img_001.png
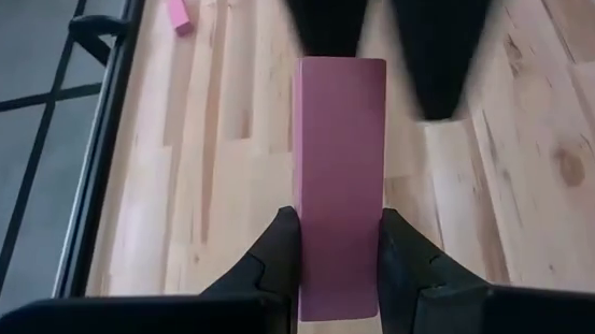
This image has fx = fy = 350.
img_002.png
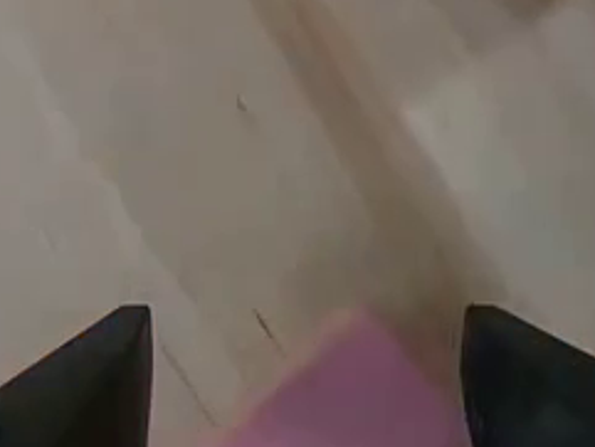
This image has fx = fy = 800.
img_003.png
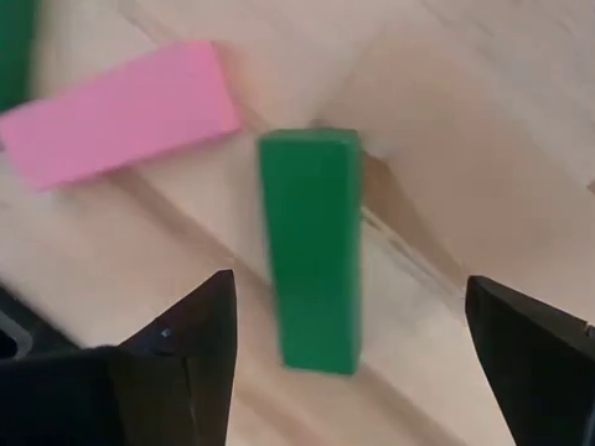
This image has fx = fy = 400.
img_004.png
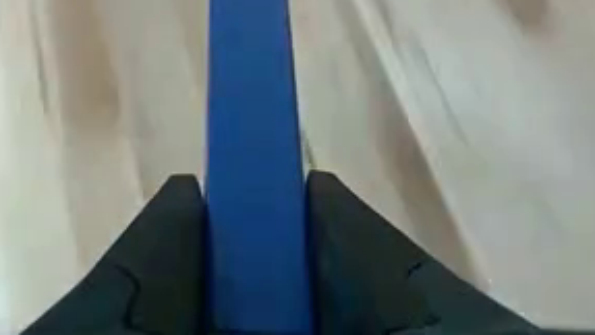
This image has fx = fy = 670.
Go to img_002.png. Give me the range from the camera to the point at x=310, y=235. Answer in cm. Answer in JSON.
{"estimate_cm": 12.7}
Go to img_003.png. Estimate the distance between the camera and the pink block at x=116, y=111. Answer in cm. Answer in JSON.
{"estimate_cm": 11.7}
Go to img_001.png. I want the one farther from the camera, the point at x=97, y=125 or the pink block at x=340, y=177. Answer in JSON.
{"estimate": "point at x=97, y=125"}
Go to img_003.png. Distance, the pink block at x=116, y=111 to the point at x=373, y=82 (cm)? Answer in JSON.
{"estimate_cm": 7.1}
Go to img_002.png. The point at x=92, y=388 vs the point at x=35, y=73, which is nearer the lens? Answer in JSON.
{"estimate": "point at x=92, y=388"}
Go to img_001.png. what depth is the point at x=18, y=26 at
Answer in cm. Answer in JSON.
{"estimate_cm": 234.2}
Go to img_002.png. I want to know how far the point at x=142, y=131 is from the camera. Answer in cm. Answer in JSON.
{"estimate_cm": 12.8}
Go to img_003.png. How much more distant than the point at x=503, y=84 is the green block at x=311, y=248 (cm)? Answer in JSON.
{"estimate_cm": 2.1}
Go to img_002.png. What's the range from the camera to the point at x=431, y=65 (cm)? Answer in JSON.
{"estimate_cm": 12.9}
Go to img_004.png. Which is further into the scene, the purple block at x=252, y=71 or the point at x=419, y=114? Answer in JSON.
{"estimate": "point at x=419, y=114"}
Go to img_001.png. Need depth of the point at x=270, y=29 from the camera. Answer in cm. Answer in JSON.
{"estimate_cm": 44.0}
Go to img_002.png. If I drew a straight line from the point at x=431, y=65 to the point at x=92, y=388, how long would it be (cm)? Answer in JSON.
{"estimate_cm": 7.8}
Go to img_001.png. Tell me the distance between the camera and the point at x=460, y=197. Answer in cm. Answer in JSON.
{"estimate_cm": 30.3}
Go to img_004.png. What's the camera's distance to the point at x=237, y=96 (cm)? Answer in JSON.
{"estimate_cm": 10.8}
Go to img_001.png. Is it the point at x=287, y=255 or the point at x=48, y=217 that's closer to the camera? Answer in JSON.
{"estimate": "point at x=287, y=255"}
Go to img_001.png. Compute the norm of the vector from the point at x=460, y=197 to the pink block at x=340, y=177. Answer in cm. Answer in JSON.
{"estimate_cm": 24.7}
